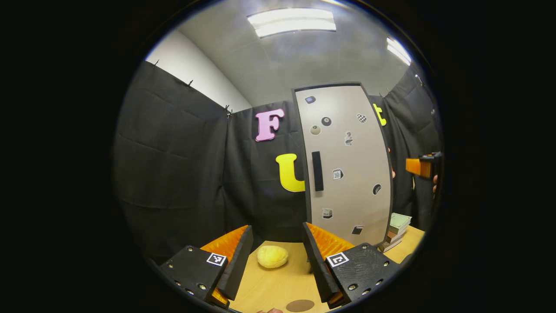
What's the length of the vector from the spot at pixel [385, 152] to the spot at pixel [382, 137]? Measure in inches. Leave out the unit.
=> 2.1
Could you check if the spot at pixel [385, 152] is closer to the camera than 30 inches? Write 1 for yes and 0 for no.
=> 1
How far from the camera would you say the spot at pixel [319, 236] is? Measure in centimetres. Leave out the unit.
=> 11.1
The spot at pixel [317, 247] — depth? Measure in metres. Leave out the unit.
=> 0.092
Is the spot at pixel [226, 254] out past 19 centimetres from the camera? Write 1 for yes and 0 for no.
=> 0
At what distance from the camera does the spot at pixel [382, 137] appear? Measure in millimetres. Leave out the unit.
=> 334
